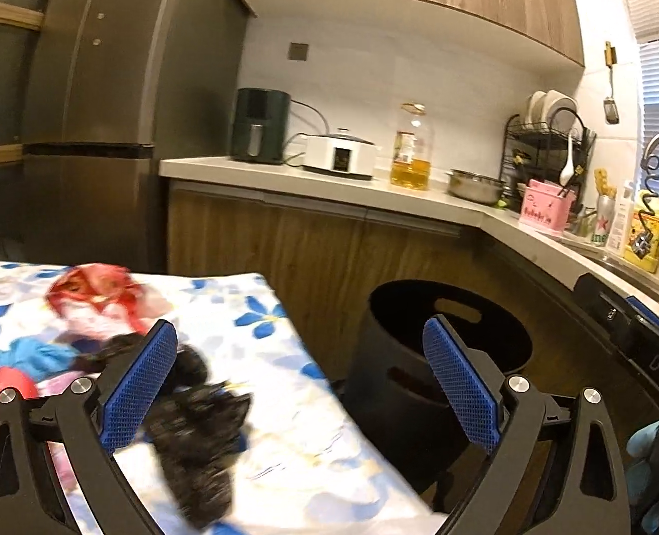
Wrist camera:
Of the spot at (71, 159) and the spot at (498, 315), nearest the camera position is the spot at (498, 315).
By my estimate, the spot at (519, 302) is five hundred ninety-three millimetres from the camera.
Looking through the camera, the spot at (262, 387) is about two hundred ninety-eight millimetres away.
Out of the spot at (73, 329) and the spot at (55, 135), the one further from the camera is the spot at (55, 135).
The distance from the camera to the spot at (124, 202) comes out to seven hundred thirty-eight millimetres.
